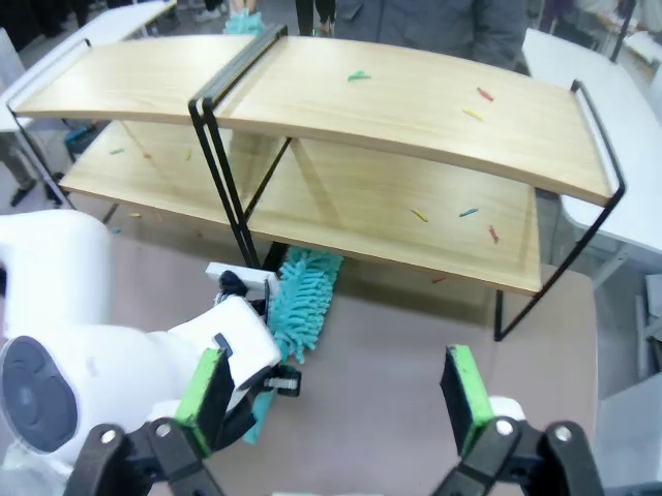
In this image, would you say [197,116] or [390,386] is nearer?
[197,116]

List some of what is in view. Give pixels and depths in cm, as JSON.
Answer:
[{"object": "shelves", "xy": [414, 93], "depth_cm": 34.9}]

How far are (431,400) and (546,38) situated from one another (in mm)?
1606

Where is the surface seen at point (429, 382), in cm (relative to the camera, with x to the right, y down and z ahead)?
(14.7, 19.0, 52.4)

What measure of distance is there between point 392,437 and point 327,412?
0.101 metres

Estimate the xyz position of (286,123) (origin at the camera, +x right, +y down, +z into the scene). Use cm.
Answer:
(-4.1, -12.0, 32.3)

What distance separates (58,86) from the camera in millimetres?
434

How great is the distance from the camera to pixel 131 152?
23.24 inches

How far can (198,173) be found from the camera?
55.0cm

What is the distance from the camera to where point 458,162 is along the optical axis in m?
0.306

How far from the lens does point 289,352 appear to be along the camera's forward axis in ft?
1.641

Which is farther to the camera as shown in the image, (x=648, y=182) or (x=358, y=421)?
(x=648, y=182)

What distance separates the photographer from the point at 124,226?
0.700 meters

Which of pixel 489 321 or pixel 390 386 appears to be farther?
pixel 489 321

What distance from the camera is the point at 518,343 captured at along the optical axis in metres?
0.549

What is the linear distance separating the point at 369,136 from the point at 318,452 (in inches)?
16.37

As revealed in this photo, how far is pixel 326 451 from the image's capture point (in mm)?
476

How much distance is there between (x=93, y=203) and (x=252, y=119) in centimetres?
63.0
